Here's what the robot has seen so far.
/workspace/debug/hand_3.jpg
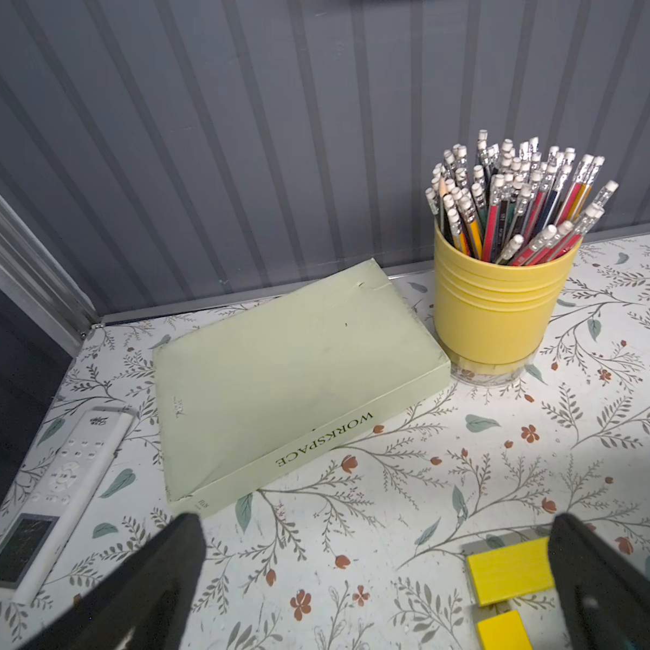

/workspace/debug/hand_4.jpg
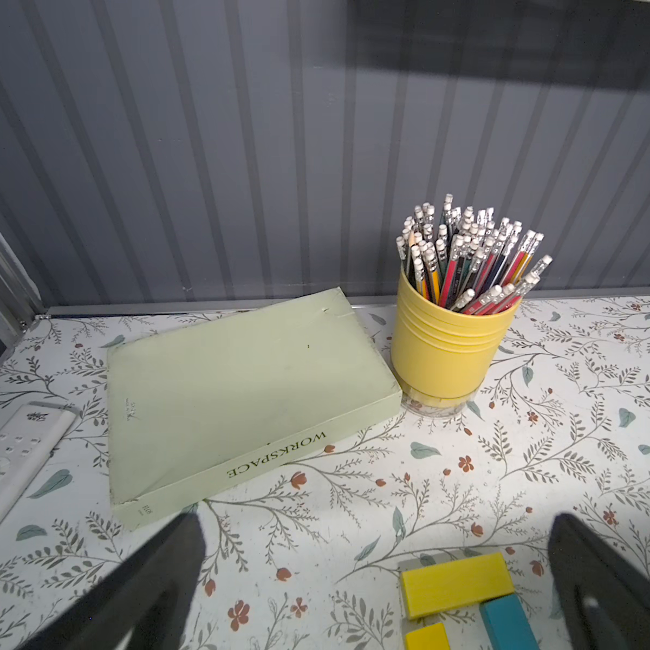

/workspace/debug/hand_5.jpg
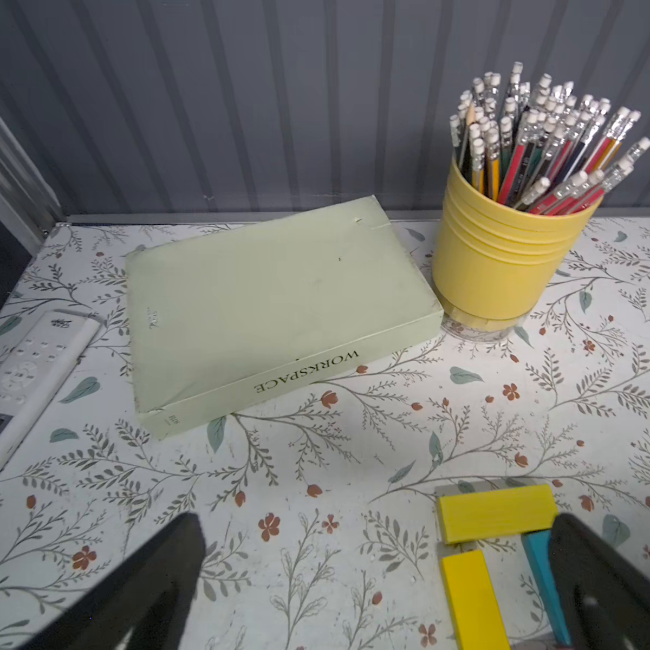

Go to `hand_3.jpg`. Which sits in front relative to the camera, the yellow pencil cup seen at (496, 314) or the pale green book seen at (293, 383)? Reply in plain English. The yellow pencil cup sits closer.
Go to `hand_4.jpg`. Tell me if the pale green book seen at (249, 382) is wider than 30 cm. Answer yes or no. No.
